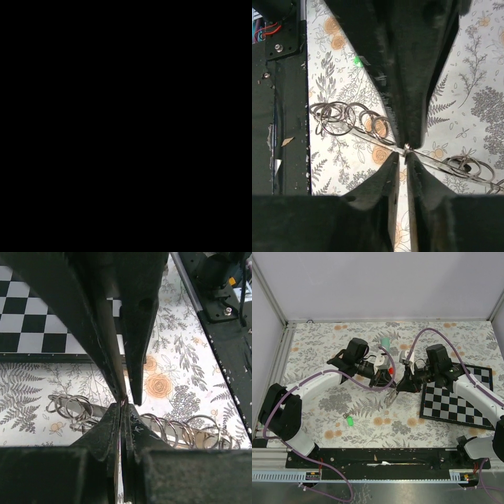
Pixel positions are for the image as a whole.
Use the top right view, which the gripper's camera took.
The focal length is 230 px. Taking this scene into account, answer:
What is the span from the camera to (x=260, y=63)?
0.450 meters

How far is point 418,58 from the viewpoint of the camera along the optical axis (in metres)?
0.092

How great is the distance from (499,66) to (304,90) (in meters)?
0.311

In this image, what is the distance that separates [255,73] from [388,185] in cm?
43.4

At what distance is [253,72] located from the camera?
44.8 centimetres

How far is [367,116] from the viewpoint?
352mm

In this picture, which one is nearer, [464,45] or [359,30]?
[359,30]

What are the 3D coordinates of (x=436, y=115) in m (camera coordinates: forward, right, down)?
(0.316, 0.083, -0.015)

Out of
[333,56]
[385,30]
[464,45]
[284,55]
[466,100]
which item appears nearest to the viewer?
[385,30]

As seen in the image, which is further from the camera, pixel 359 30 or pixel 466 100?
pixel 466 100

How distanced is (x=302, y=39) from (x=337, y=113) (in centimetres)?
16.9

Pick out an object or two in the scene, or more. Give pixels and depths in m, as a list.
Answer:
- strap (342, 115): 0.366 m

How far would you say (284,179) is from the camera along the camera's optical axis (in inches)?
14.65

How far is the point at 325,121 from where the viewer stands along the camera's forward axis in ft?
1.226

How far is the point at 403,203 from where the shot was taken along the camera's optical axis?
0.300 m

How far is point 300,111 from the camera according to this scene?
395 millimetres

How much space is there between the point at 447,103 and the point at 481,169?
101 mm

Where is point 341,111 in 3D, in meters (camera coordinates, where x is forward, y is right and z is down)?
(0.369, -0.056, -0.024)
